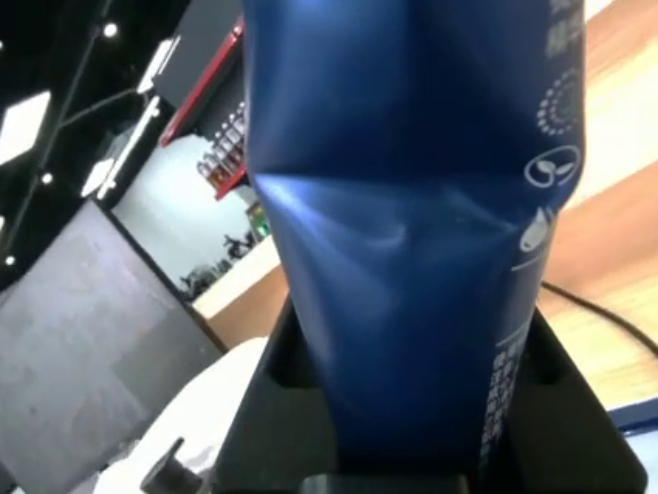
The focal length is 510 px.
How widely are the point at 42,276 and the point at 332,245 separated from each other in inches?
28.43

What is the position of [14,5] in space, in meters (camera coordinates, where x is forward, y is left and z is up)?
(2.597, 1.536, 1.187)

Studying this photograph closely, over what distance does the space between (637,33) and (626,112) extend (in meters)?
0.062

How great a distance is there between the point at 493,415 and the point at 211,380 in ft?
1.340

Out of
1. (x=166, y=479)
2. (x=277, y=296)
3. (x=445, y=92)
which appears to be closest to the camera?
(x=445, y=92)

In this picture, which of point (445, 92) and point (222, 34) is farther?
point (222, 34)

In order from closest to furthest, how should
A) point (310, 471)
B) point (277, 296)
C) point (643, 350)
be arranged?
point (310, 471) < point (643, 350) < point (277, 296)

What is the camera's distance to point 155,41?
348.8 cm

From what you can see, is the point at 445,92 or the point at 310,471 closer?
the point at 445,92

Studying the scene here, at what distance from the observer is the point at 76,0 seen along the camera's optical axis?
290.9 cm

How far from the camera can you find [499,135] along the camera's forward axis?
0.158 feet

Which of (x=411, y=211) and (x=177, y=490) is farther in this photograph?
(x=177, y=490)

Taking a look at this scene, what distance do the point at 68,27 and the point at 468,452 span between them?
352.8 centimetres

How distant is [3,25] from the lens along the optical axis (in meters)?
2.628

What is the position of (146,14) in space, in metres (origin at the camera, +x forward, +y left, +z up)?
(3.301, 1.148, 1.474)

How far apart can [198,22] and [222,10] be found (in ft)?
0.404

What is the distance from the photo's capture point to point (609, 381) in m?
0.283

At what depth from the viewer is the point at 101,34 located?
310.5 cm

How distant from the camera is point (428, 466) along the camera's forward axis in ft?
0.223

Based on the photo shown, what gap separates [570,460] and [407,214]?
0.140 feet

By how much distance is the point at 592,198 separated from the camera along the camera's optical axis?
440 millimetres

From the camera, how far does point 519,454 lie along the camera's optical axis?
2.63 inches

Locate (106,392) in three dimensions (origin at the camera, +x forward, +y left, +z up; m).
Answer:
(0.689, 0.293, -0.193)
